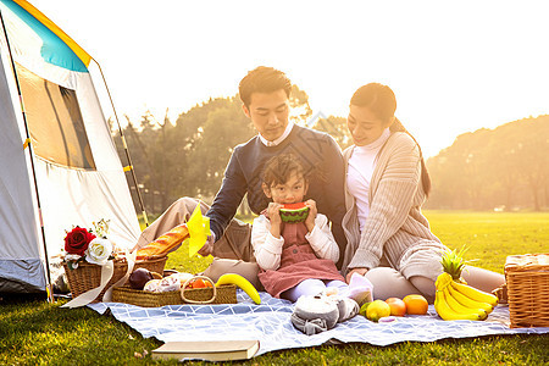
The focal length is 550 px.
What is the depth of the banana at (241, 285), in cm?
372.9
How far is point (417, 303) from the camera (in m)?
3.34
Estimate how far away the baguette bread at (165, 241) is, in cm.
415.2
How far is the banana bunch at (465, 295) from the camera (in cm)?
322.3
